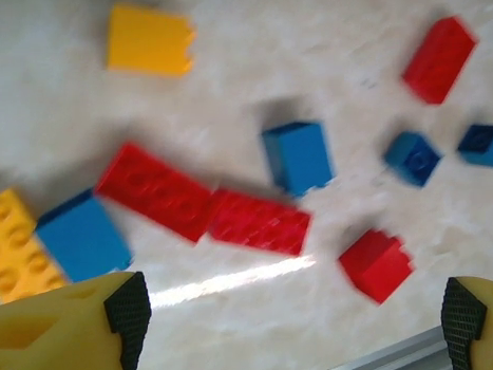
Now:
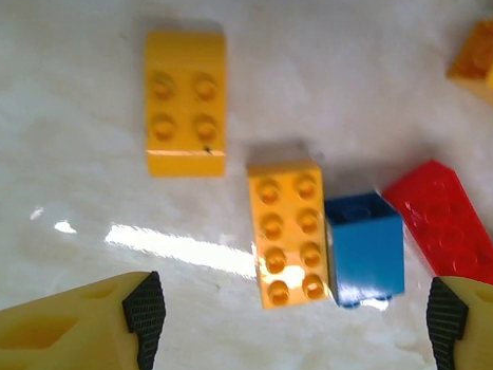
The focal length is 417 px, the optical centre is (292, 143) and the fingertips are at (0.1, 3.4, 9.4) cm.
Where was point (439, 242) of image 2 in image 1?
[156, 205]
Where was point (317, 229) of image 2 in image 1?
[30, 240]
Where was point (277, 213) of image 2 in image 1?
out of view
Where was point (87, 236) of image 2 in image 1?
out of view
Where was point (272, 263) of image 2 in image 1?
[0, 287]
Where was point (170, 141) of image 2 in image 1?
out of view
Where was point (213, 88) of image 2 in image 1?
out of view
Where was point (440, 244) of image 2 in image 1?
[158, 205]
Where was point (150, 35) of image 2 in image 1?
out of view
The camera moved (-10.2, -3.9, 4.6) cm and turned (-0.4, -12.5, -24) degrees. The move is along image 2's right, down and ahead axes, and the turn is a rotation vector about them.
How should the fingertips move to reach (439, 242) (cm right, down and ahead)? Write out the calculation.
Same point in image 1: (156, 205)
Lens distortion: small
With the camera's turn undone = (156, 205) rotated by (0.4, 12.5, 24) degrees = (237, 160)
Parallax in x = 237 - 439 = -202 px
Pixels from centre = 237 - 292 = -55 px
Depth = (focal length · move right - pixels from centre · move ahead) / parallax = (417 · (-10.2) - (-55) · 4.6) / (-202) = (-4253.4 - (-253)) / (-202) = -4000.4 / (-202) = 19.8 cm
Right of the camera = (x - centre x) · depth / focal length = (439 - 292) · 19.8 / 417 = 7.0 cm
Down from the camera = (y - centre y) · depth / focal length = (242 - 143) · 19.8 / 417 = 4.7 cm
From the fingertips = (right, down, depth) - fingertips = (7.0, 4.7, 19.8) - (0.1, 3.4, 9.4) = (6.9, 1.3, 10.4) cm
Between the fingers? no
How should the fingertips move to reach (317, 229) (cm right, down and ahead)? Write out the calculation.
Same point in image 1: (30, 240)
Lens distortion: small
With the camera's turn undone = (30, 240) rotated by (0.4, 12.5, 24) degrees = (128, 142)
Parallax in x = 128 - 317 = -189 px
Pixels from centre = 128 - 292 = -164 px
Depth = (focal length · move right - pixels from centre · move ahead) / parallax = (417 · (-10.2) - (-164) · 4.6) / (-189) = (-4253.4 - (-754.4)) / (-189) = -3499 / (-189) = 18.5 cm
Right of the camera = (x - centre x) · depth / focal length = (317 - 292) · 18.5 / 417 = 1.1 cm
Down from the camera = (y - centre y) · depth / focal length = (229 - 143) · 18.5 / 417 = 3.8 cm
From the fingertips = (right, down, depth) - fingertips = (1.1, 3.8, 18.5) - (0.1, 3.4, 9.4) = (1.0, 0.4, 9.1) cm
Between the fingers? no
